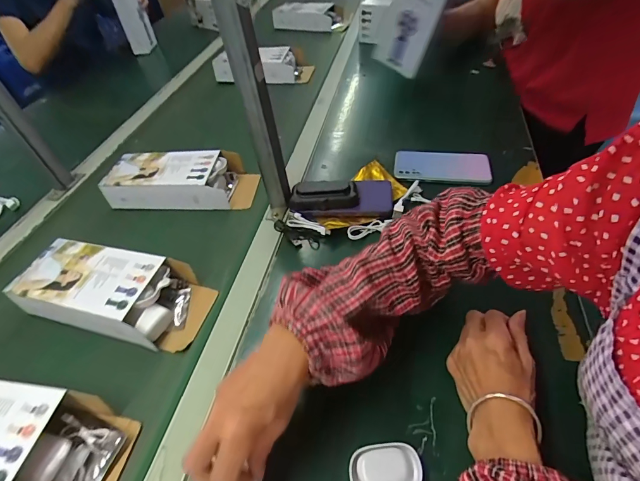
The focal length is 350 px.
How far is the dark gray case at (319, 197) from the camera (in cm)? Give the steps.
Edge pixels: (289, 200), (359, 197)
True size ≈ 11.5 cm
Apparent size = √((359 − 289)² + (200 − 197)²) = 70 px
Distance from the camera = focal length × true size / apparent size = 350 × 11.5 / 70 = 57.5 cm
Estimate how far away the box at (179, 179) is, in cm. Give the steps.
Edge pixels: (100, 180), (260, 179)
True size ≈ 29.8 cm
Apparent size = √((260 − 100)² + (180 − 179)²) = 160 px
Distance from the camera = focal length × true size / apparent size = 350 × 29.8 / 160 = 65.2 cm
